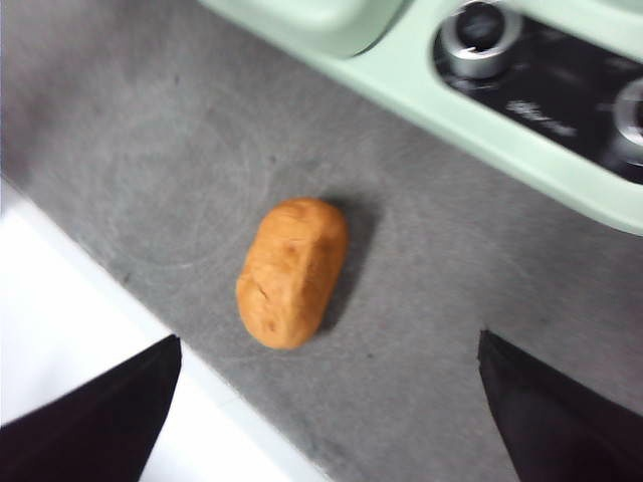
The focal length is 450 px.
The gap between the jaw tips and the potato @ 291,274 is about 12.9 centimeters.
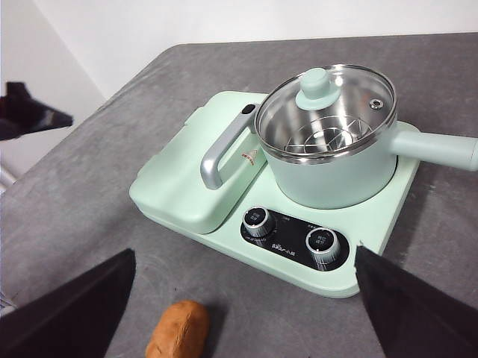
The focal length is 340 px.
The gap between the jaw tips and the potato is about 28.7 centimeters.
